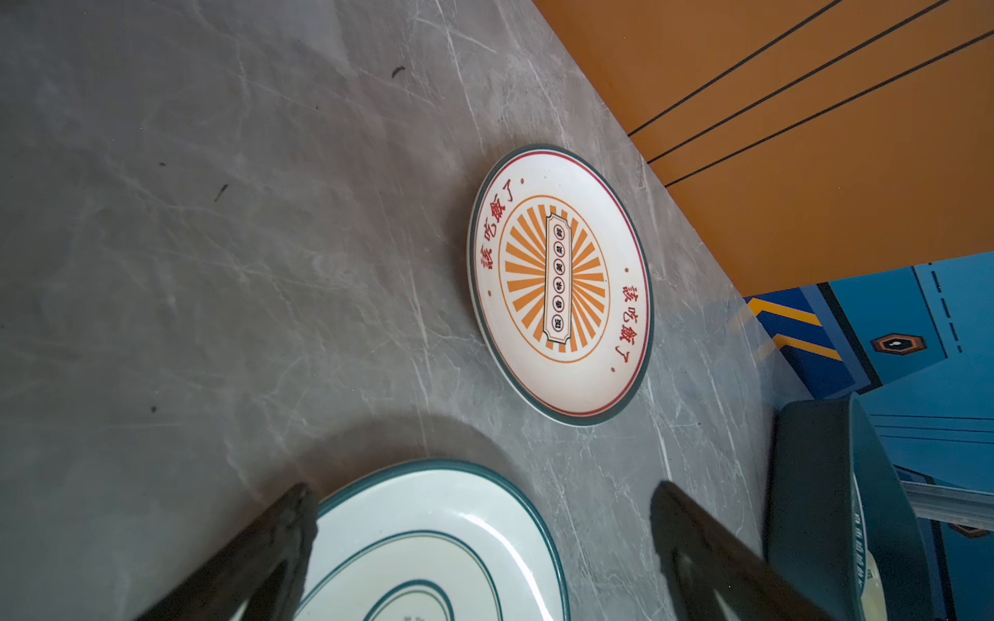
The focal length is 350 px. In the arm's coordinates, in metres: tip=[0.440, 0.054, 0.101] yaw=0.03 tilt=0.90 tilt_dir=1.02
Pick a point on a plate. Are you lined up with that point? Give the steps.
Plate: pixel (557, 270)
Going straight down, the gripper lands at: (389, 467)
Error right in the image: about 0.120 m
Error up in the image: about 0.109 m
Image right, in the arm's axes = (cos(yaw), sin(yaw)) = (cos(0.03), sin(0.03)) = (1.000, 0.030)
Image up, in the arm's axes = (-sin(yaw), cos(yaw)) = (-0.030, 1.000)
Move = error right * image right + error up * image up = 0.120 * (1.000, 0.030) + 0.109 * (-0.030, 1.000) = (0.117, 0.113) m
New position = tip + move = (0.440, 0.054) + (0.117, 0.113) = (0.557, 0.167) m
Length of the move = sqrt(0.117^2 + 0.113^2) = 0.163 m
Lined up (within 0.02 m)? 0.163 >= 0.02, so no
